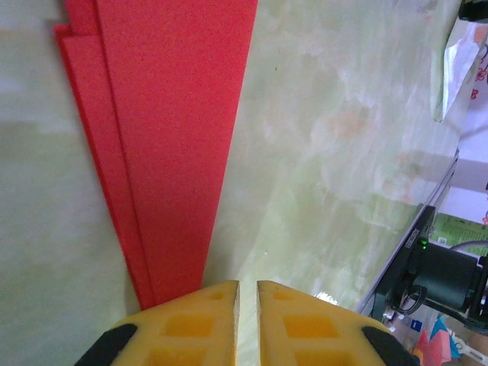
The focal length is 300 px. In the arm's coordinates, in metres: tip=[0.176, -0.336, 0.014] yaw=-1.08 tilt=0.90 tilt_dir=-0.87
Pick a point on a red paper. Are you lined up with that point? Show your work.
Red paper: pixel (177, 53)
Where the gripper would land if lowered straight down: (237, 271)
Error right in the image ≈ -0.022 m
Error up in the image ≈ 0.064 m
Image right, in the arm's axes = (cos(yaw), sin(yaw)) = (cos(-1.08), sin(-1.08)) = (0.471, -0.882)
Image up, in the arm's axes = (-sin(yaw), cos(yaw)) = (0.882, 0.471)
Move = error right · image right + error up · image up = -0.022 · (0.471, -0.882) + 0.064 · (0.882, 0.471) = (0.046, 0.050) m
New position = tip + move = (0.176, -0.336) + (0.046, 0.050) = (0.222, -0.286) m
Length of the move = √(0.046² + 0.050²) = 0.068 m
Lined up (within 0.02 m)? 0.068 ≥ 0.02, so no
